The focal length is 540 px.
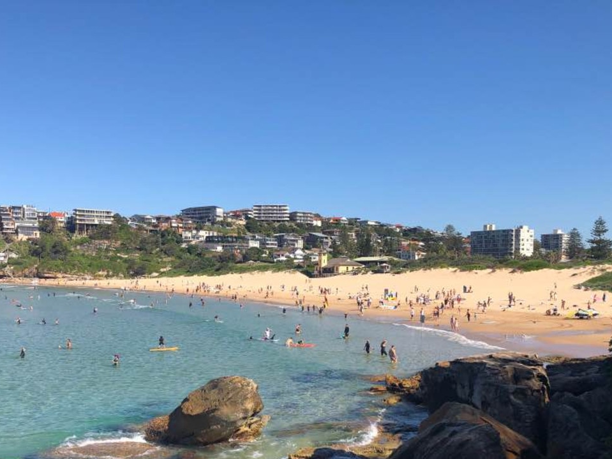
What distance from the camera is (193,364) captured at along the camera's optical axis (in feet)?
99.9

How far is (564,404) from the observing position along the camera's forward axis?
13.2m

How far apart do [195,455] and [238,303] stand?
55.3 m

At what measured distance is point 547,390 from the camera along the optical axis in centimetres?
1517

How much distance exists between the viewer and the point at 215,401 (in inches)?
679

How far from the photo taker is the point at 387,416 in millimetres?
20011

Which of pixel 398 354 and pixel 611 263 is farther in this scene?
pixel 611 263

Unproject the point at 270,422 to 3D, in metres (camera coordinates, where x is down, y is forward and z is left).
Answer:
(6.94, 19.54, 1.26)

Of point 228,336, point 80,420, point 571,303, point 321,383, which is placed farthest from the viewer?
point 571,303

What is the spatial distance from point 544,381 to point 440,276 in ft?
199

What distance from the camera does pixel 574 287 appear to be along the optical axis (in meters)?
57.6

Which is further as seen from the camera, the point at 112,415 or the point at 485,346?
the point at 485,346

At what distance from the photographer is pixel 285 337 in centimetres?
4129

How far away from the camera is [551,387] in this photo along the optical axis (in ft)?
60.4

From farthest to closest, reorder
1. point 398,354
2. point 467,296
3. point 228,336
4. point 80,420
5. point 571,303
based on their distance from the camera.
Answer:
point 467,296 → point 571,303 → point 228,336 → point 398,354 → point 80,420

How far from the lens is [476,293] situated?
62437 mm

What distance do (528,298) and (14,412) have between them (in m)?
49.1

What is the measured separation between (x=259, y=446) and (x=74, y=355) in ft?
69.5

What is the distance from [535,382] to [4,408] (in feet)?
64.9

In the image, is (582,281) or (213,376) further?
(582,281)

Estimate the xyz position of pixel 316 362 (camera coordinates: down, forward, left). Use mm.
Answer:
(7618, 31025, -579)

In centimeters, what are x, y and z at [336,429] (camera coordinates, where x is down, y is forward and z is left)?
(684, 1855, -104)

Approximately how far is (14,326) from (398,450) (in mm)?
46657
